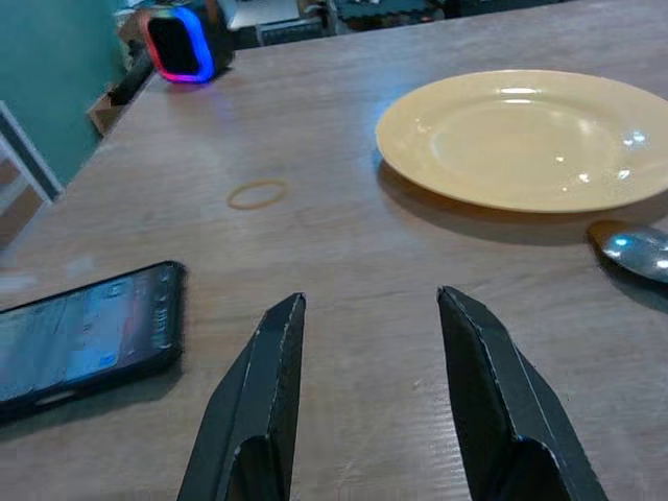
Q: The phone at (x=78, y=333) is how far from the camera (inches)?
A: About 8.4 inches.
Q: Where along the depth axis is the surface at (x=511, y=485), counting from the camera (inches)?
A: Depth: 2.8 inches.
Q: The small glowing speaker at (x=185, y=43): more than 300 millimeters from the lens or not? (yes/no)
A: Yes
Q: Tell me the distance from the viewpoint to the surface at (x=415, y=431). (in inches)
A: Roughly 6.5 inches.
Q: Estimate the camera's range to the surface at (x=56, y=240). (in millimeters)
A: Approximately 310 millimeters.
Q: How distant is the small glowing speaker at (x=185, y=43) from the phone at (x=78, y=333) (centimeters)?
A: The distance is about 40.9 centimeters.
